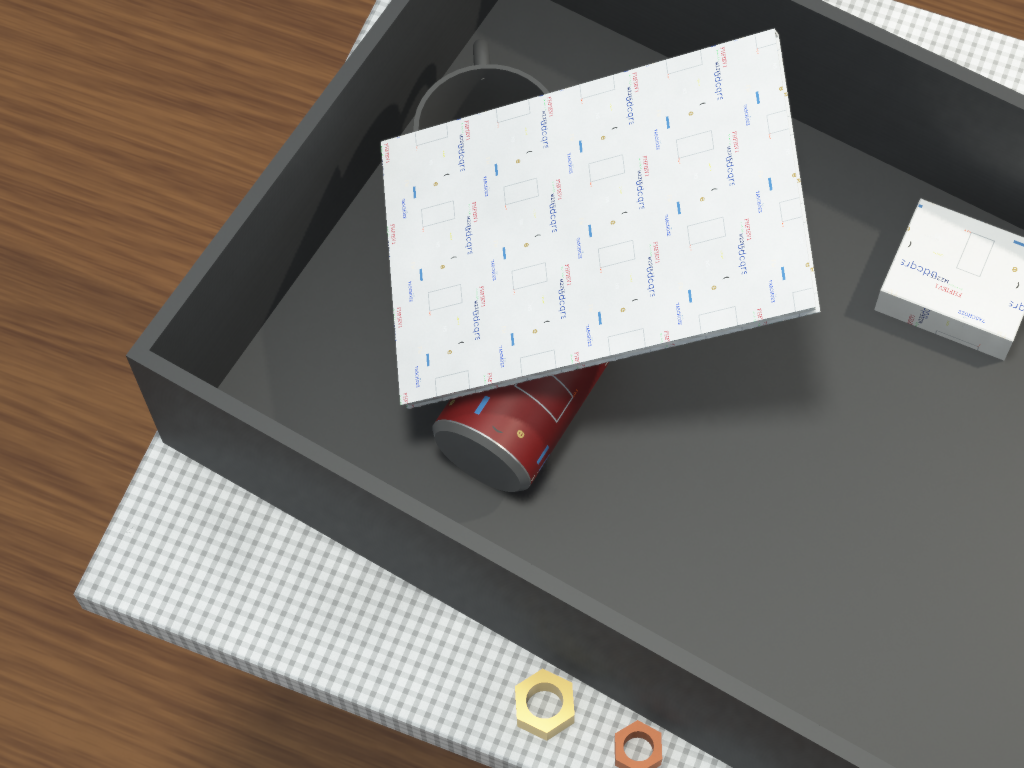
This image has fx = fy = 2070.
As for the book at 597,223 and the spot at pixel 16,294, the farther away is the spot at pixel 16,294.
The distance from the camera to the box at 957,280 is 1.24 m.
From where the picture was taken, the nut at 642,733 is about 1.15 m away.
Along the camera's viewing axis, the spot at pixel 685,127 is 1.15 m out.
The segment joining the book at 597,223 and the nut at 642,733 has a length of 0.28 m.
